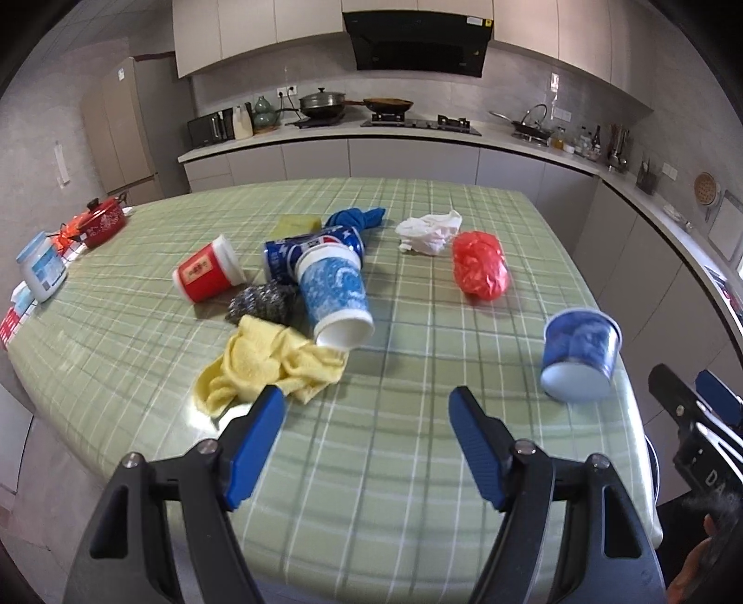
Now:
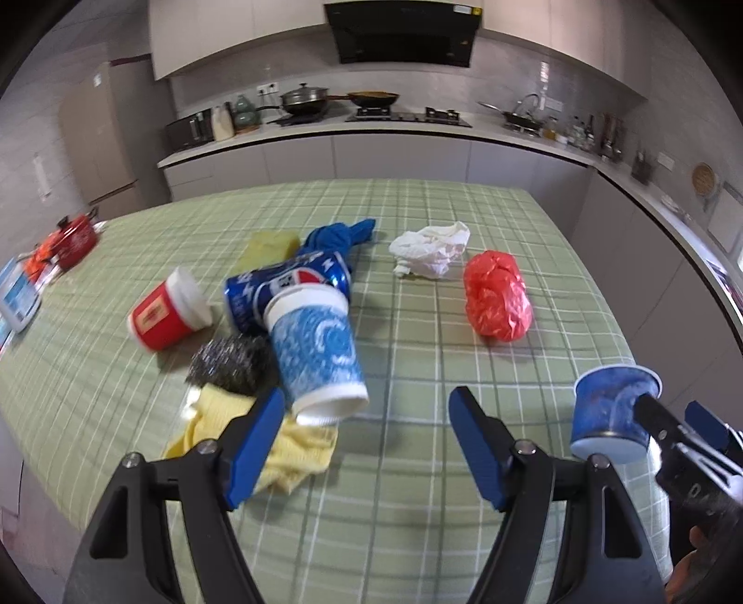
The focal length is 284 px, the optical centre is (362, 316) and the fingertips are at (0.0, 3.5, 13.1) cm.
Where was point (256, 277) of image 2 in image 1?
[289, 241]
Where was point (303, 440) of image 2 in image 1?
[320, 358]
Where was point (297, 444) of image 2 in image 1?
[316, 360]
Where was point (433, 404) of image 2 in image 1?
[425, 342]
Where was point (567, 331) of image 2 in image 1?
[544, 299]
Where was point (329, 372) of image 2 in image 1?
[345, 300]
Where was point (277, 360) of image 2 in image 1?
[305, 297]
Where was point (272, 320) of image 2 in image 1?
[303, 268]
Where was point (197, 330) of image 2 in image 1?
[234, 285]
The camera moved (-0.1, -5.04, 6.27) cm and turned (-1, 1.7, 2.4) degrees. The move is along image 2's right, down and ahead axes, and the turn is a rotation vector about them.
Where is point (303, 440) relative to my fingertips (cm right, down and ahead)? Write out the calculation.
Same point in image 1: (320, 358)
Lens distortion: too large to triangulate
Depth by eye ≈ 17.2 cm
Right of the camera ≈ -3.9 cm
Down from the camera ≈ 8.1 cm
Offset = (right, down, depth) − fingertips = (-3.9, 8.1, 17.2) − (0.0, 3.5, 13.1) = (-3.9, 4.6, 4.1) cm
Between the fingers? no
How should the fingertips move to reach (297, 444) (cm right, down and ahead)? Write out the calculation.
Same point in image 1: (316, 360)
Lens distortion: too large to triangulate
Depth by eye ≈ 16.9 cm
Right of the camera ≈ -4.3 cm
Down from the camera ≈ 8.4 cm
Offset = (right, down, depth) − fingertips = (-4.3, 8.4, 16.9) − (0.0, 3.5, 13.1) = (-4.3, 4.9, 3.8) cm
Between the fingers? no
